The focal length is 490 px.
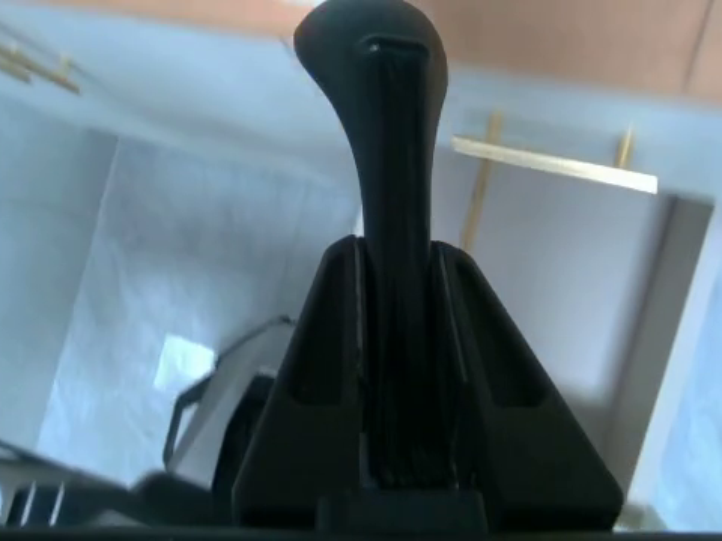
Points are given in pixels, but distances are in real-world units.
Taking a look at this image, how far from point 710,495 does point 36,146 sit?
148.9cm

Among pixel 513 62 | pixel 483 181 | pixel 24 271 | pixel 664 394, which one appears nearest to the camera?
pixel 513 62

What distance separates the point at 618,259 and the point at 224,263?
847 mm

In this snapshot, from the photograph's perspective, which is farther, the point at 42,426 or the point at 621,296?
the point at 42,426

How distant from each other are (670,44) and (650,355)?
378 mm

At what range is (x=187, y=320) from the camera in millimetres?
1205

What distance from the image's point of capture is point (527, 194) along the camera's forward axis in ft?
2.07

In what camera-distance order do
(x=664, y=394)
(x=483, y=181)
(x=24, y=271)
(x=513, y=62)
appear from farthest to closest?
(x=24, y=271), (x=483, y=181), (x=664, y=394), (x=513, y=62)

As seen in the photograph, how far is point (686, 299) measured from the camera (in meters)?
0.47

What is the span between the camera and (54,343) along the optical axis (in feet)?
4.13

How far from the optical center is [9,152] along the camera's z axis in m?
1.01

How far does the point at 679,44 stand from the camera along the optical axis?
0.24m

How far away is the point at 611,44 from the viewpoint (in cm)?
24.9

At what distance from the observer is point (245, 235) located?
1139 mm

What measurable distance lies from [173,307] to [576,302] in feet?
3.11

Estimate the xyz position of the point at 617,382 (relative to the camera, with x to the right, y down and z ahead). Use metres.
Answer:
(0.310, 0.136, 0.597)

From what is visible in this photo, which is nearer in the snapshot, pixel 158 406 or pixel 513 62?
pixel 513 62

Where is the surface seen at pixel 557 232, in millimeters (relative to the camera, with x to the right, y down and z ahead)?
(247, -48, 622)

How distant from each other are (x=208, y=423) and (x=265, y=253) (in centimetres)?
39.7

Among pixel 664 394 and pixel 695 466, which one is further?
pixel 695 466

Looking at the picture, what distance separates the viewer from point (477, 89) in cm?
28.8

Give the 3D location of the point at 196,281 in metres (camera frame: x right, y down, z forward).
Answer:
(-0.398, 0.027, 1.190)

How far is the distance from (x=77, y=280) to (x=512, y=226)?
3.660ft
